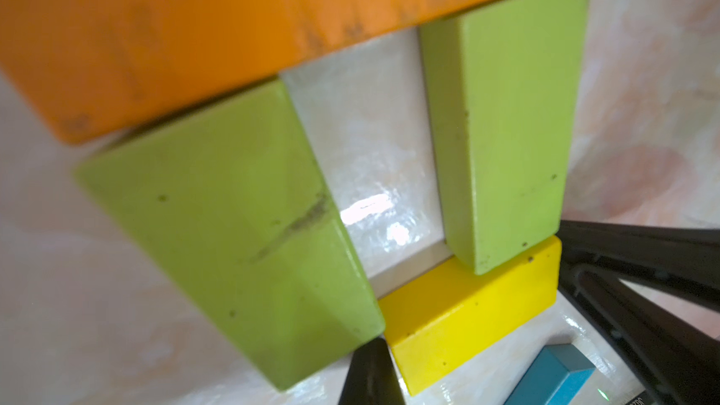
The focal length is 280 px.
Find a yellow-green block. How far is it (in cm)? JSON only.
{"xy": [501, 55], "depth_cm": 5.1}
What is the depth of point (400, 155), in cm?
6.9
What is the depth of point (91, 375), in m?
0.063
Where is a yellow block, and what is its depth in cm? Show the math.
Pixel: (453, 311)
Edges: (392, 350), (560, 252)
Size in the image = √((560 − 392)² + (350 − 252)²) = 194 px
Actual size ≈ 5.7 cm
Depth = focal length × actual size ÷ size in the image = 280 × 5.7 ÷ 194 = 8.2 cm
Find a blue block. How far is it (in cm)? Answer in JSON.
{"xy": [559, 370], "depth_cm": 14.2}
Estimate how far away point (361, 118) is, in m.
0.061
